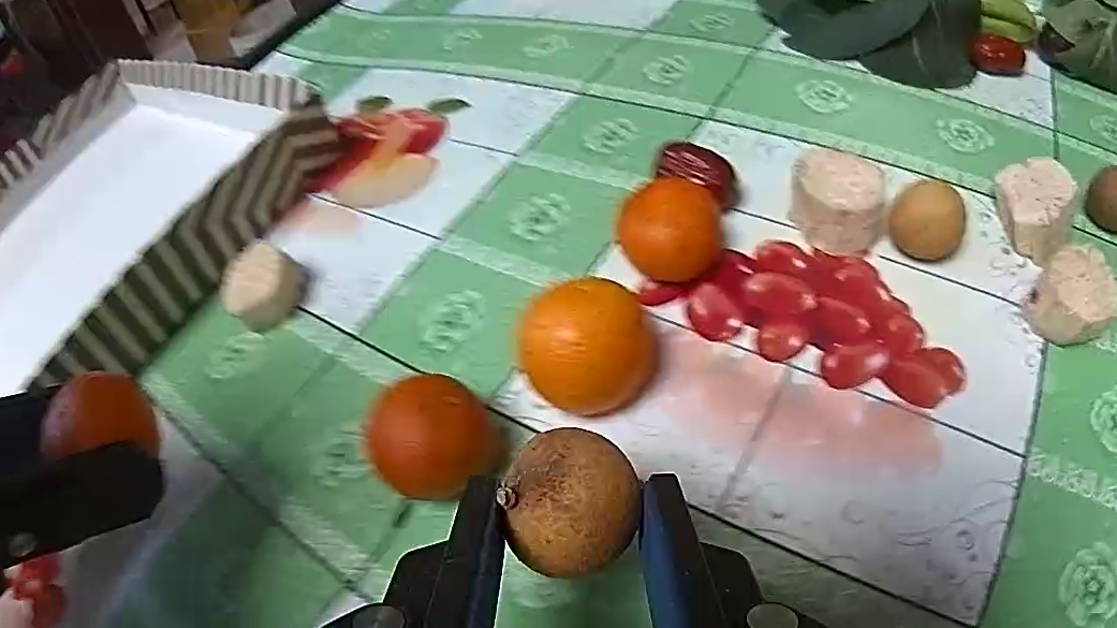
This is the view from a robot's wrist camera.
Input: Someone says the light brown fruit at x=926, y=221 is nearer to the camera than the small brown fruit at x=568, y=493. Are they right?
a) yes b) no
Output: b
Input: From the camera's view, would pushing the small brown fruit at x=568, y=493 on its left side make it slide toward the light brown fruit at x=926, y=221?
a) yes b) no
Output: a
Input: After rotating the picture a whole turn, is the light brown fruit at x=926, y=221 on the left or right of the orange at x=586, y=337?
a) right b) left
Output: a
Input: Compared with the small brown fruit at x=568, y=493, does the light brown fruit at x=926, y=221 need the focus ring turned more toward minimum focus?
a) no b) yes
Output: a
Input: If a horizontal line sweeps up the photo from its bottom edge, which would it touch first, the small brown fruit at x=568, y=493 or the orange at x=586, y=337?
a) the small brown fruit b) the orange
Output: a
